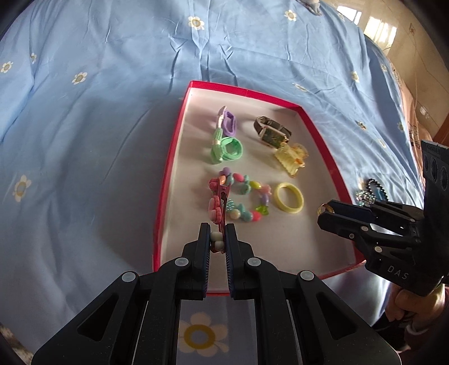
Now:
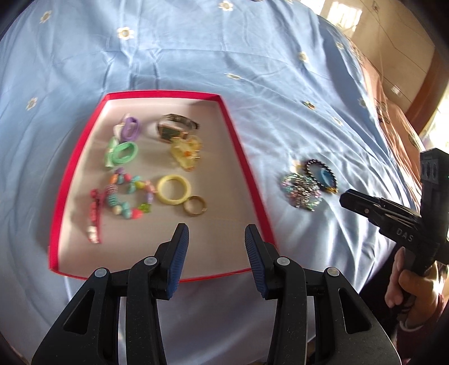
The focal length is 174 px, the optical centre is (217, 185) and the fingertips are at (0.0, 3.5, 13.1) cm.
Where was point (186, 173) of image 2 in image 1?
[291, 180]
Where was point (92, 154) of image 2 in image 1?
[184, 142]
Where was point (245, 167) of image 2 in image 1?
[338, 181]
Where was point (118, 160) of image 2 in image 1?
[228, 155]
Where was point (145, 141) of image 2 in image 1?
[245, 140]
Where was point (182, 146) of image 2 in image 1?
[292, 153]
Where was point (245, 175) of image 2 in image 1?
[337, 188]
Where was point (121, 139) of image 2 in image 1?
[223, 133]
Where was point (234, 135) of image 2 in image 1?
[325, 148]
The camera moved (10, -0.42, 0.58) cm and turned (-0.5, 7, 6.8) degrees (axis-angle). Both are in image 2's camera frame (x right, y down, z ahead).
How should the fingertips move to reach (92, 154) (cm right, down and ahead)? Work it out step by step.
Same point in image 1: (184, 142)
Lens distortion: too large to triangulate
Estimated depth ~ 18.4 cm
Right of the camera ~ -16.6 cm
Down from the camera ~ -4.1 cm
From the fingertips = (right, down, depth) - fingertips = (-16.6, -4.1, 18.4) - (0.0, 3.5, 13.1) = (-16.6, -7.6, 5.3) cm
Between the fingers? no
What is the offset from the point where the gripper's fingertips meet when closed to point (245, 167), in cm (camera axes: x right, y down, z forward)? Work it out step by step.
Same point in image 1: (338, 181)
Lens distortion: too large to triangulate
Estimated depth ~ 20.0 cm
Right of the camera ~ 3.4 cm
Down from the camera ~ -2.0 cm
From the fingertips = (right, down, depth) - fingertips = (3.4, -2.0, 20.0) - (0.0, 3.5, 13.1) = (3.4, -5.5, 6.9) cm
Between the fingers? no
